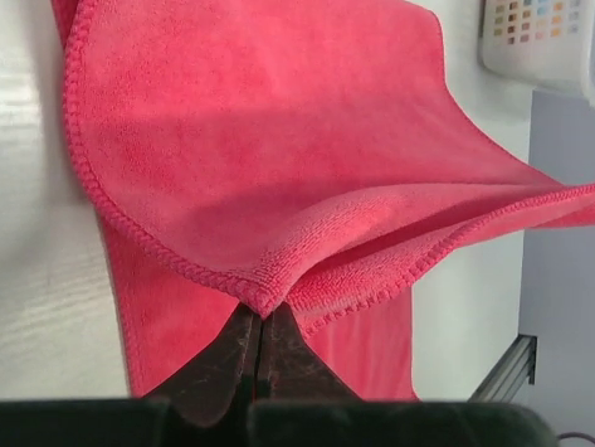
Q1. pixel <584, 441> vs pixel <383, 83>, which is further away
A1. pixel <584, 441>

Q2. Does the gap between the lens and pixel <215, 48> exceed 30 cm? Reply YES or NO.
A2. NO

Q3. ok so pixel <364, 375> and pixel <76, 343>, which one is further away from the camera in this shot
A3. pixel <364, 375>

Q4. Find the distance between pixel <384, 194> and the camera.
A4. 20.9 cm

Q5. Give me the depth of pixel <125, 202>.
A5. 18.7 cm

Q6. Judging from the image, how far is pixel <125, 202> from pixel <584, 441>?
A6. 89.7 cm

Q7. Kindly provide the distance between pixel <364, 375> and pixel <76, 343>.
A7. 23.7 cm

